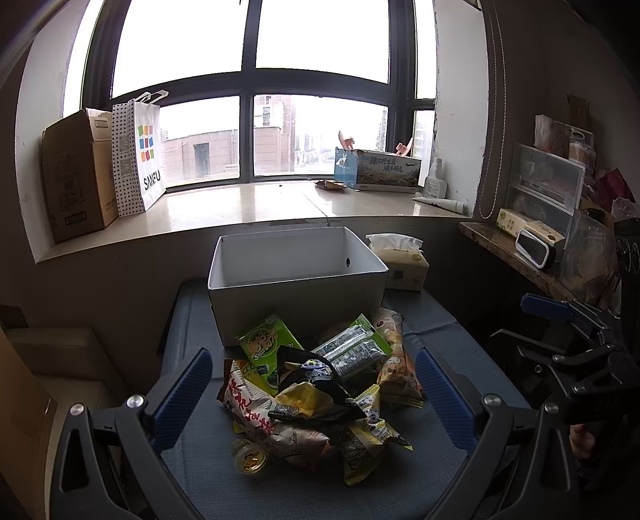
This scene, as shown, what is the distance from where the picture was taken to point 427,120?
0.88 meters

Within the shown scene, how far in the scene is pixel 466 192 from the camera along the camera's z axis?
730 mm

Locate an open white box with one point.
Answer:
(296, 276)

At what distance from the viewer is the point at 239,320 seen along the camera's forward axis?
1.204 feet

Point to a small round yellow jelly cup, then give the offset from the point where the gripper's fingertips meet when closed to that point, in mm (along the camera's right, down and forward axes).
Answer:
[249,458], offset (-74, 168, 83)

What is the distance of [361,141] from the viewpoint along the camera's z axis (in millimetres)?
1062

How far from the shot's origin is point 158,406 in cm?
6.2

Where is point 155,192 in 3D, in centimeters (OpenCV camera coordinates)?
(-61.4, -32.3, 75.2)

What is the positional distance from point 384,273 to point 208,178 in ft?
3.06

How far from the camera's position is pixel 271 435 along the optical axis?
0.696 feet

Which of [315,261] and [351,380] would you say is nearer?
[351,380]

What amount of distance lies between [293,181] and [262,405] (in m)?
0.93

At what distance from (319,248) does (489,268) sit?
2.671 ft

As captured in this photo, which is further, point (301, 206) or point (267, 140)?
point (267, 140)

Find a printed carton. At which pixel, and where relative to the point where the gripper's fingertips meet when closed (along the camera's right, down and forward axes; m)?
(380, 170), offset (0.252, -0.449, 0.739)

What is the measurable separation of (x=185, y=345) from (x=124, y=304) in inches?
13.24

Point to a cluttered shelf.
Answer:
(532, 260)

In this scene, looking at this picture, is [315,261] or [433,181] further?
[433,181]

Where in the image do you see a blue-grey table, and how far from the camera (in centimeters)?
(452,340), 41.4 centimeters

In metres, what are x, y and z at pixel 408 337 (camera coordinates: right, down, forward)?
(0.172, 0.111, 0.425)

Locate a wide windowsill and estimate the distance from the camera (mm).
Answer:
(240, 212), 608 mm

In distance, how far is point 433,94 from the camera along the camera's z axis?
787mm

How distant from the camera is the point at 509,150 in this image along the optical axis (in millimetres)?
597
